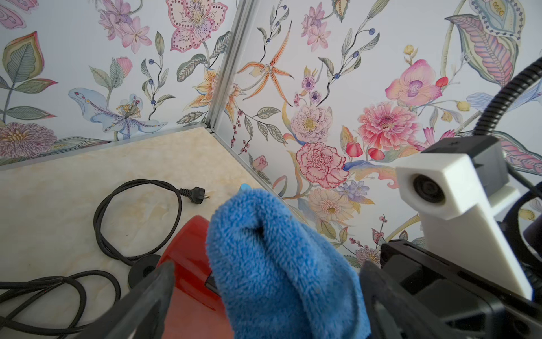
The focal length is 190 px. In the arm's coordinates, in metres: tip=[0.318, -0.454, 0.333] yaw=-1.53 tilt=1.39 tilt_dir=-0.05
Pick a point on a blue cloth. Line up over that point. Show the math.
Blue cloth: at (288, 286)
Where the gripper would land: (268, 272)
Error right in the picture ≈ 0.005 m
Error up in the picture ≈ -0.009 m
Picture right, in the arm's axes = (cos(yaw), sin(yaw)) = (cos(-1.53), sin(-1.53)) = (0.041, -0.999)
Picture up, in the arm's axes = (-sin(yaw), cos(yaw)) = (0.999, 0.041)
Move = error right × picture right + error up × picture up = 0.005 × (0.041, -0.999) + (-0.009) × (0.999, 0.041) = (-0.009, -0.005) m
New position = tip + move = (0.318, -0.454) + (-0.009, -0.005) = (0.309, -0.459) m
Distance to move = √((-0.009)² + (-0.005)²) = 0.010 m
Lined up before moving (within 0.02 m)? 0.010 < 0.02, so yes
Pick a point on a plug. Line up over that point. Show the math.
Plug: at (196, 193)
Where the gripper would land: (268, 272)
Error right in the picture ≈ -0.052 m
Error up in the picture ≈ 0.271 m
Picture right, in the arm's axes = (cos(yaw), sin(yaw)) = (cos(-1.53), sin(-1.53)) = (0.041, -0.999)
Picture up, in the arm's axes = (-sin(yaw), cos(yaw)) = (0.999, 0.041)
Move = error right × picture right + error up × picture up = -0.052 × (0.041, -0.999) + 0.271 × (0.999, 0.041) = (0.269, 0.063) m
New position = tip + move = (0.318, -0.454) + (0.269, 0.063) = (0.587, -0.391) m
Distance to move = √(0.269² + 0.063²) = 0.276 m
Lined up before moving (within 0.02 m)? 0.276 ≥ 0.02, so no
